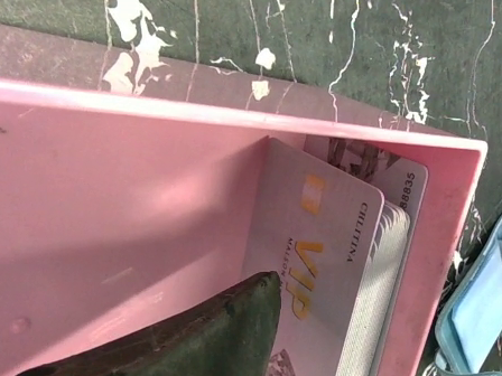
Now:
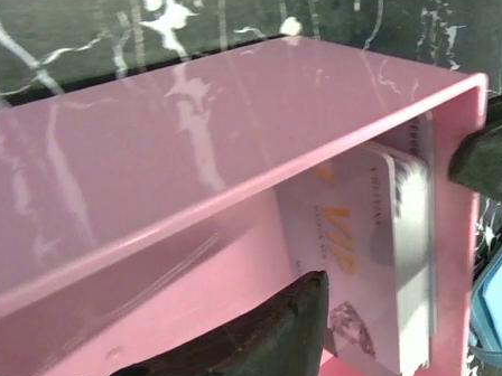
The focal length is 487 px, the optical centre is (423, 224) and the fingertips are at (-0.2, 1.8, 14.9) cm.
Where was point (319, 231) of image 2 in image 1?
[284, 266]
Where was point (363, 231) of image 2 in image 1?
[331, 269]
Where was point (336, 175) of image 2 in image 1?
[323, 207]
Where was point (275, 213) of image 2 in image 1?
[246, 241]
